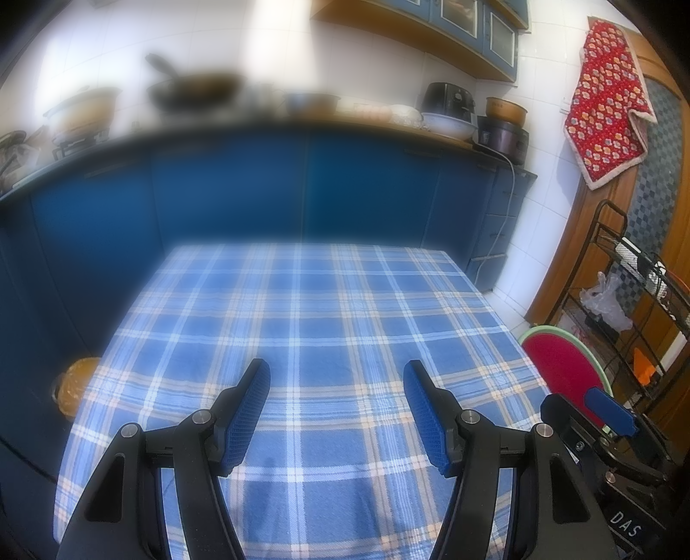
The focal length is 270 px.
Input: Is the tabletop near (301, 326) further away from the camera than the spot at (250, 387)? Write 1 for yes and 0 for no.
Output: 1
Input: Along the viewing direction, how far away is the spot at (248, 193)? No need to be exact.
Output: In camera coordinates, the spot at (248, 193) has a depth of 59 centimetres.
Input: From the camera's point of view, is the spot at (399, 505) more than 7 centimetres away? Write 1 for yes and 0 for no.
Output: 1
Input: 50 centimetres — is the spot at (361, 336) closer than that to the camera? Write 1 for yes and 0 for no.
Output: 1
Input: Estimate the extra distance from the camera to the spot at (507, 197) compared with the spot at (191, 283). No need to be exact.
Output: Along the optical axis, the spot at (507, 197) is offset behind the spot at (191, 283) by 68 centimetres.
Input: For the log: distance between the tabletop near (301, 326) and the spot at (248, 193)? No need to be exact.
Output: A string stretched from the tabletop near (301, 326) to the spot at (248, 193) would measure 43 centimetres.
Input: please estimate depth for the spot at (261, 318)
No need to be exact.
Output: The spot at (261, 318) sits 33 centimetres from the camera.
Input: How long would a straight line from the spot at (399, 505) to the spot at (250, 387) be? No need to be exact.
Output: Measured point to point, the spot at (399, 505) and the spot at (250, 387) are 17 centimetres apart.
